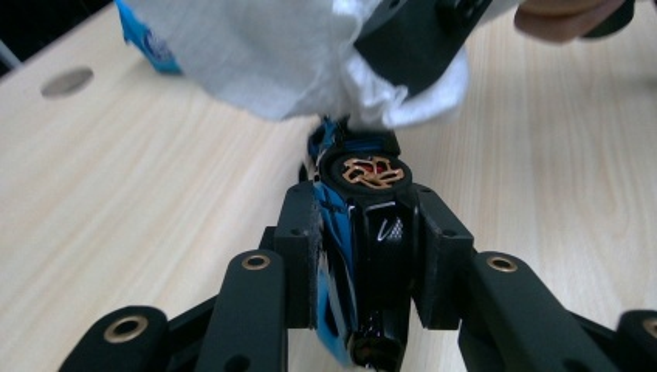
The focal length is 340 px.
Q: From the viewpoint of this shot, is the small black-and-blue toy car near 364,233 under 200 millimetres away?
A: Yep.
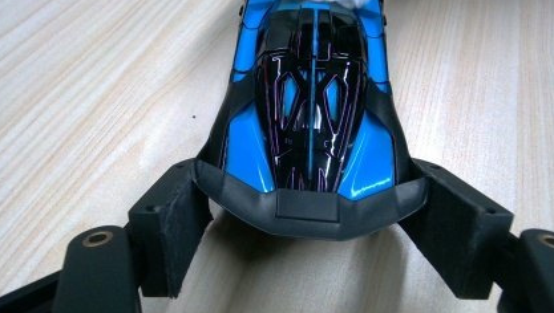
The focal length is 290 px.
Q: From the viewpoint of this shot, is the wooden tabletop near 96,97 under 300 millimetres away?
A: Yep.
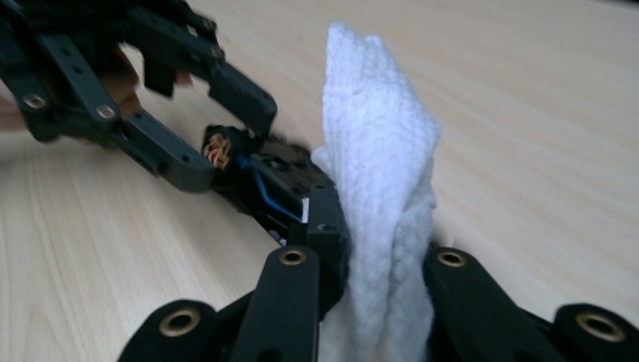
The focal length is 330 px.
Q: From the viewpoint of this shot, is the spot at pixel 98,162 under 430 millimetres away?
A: Yep.
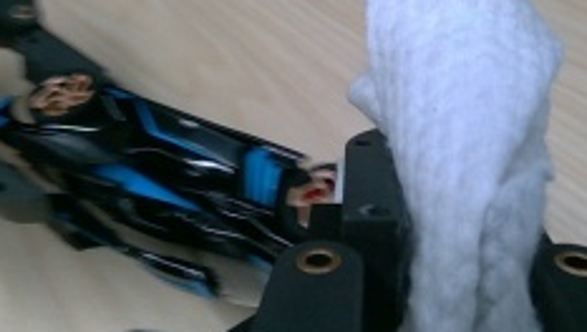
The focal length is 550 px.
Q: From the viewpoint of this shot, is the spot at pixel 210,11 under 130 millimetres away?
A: Nope.
